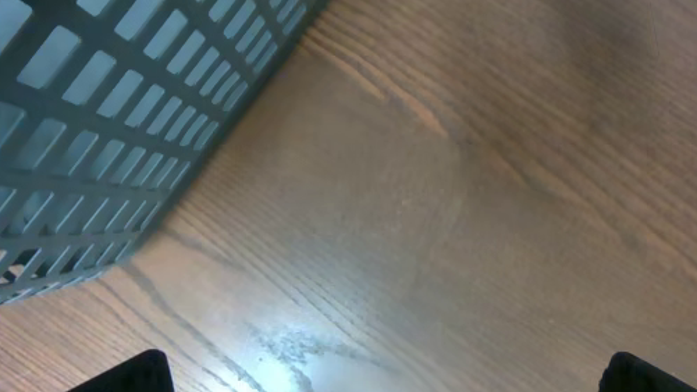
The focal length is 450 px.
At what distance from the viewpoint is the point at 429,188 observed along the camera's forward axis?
367 mm

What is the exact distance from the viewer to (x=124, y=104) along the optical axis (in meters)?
0.23

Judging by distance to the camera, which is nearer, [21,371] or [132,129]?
[132,129]

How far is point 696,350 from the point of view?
328 mm

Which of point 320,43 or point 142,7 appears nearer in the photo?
point 142,7

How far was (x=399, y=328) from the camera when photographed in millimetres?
359

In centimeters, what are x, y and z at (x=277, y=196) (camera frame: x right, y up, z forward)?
(-5.8, -0.1, 38.2)

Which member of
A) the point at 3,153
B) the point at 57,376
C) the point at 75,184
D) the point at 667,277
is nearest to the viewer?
the point at 3,153

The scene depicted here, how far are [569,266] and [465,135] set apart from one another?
0.443 feet

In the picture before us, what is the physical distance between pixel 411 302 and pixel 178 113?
0.717 feet

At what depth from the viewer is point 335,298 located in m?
0.37

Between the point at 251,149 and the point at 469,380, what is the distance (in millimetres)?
261

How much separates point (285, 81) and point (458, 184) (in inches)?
6.63

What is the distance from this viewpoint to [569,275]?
13.63 inches

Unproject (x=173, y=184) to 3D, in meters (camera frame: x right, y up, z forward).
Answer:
(-0.131, 0.008, 0.351)

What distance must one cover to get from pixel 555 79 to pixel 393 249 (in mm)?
193

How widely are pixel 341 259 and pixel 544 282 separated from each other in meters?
0.17

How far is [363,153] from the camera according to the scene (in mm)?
377

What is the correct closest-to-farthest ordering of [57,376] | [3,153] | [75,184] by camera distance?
[3,153] < [75,184] < [57,376]

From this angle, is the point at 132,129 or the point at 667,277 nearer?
the point at 132,129

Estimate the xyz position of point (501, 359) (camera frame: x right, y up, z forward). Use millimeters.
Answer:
(123, -131, 347)

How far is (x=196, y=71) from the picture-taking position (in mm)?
271

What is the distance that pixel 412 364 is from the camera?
0.35 m
